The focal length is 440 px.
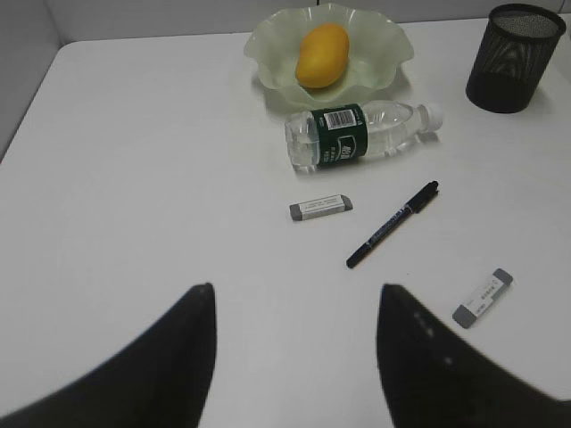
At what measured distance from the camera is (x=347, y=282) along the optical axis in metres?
0.397

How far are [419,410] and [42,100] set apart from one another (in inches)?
24.90

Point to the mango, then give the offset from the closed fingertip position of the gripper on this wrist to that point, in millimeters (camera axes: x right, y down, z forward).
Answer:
(323, 55), offset (45, -215, 435)

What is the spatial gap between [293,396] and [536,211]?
302 mm

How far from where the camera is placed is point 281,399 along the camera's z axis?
1.092 feet

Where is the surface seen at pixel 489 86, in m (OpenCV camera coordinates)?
(0.245, -0.134, 0.533)

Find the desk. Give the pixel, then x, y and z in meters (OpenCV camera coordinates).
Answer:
[135,177], at (-0.167, -0.023, 0.490)

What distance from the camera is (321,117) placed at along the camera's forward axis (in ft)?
1.511

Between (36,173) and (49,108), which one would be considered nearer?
(36,173)

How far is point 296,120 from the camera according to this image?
476mm

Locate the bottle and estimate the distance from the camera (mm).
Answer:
(360,135), 462 mm

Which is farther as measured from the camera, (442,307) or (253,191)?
(253,191)

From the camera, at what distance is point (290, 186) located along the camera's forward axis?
47.5cm

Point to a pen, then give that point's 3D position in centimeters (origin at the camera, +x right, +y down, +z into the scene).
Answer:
(393, 223), at (10.5, 2.4, 42.9)

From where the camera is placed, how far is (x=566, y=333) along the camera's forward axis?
1.185 ft

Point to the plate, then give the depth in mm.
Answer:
(268, 50), 597 mm

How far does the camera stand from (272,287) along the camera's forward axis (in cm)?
39.5

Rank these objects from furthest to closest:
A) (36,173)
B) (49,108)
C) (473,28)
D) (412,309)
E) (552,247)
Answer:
(473,28)
(49,108)
(36,173)
(552,247)
(412,309)

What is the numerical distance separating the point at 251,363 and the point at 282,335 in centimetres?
3.3

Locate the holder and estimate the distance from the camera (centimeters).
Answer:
[515,57], 49.5 centimeters

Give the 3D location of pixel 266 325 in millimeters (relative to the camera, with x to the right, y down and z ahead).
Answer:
(-16, 108, 372)

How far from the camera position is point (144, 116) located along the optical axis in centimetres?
55.9

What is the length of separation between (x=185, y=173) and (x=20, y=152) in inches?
7.96
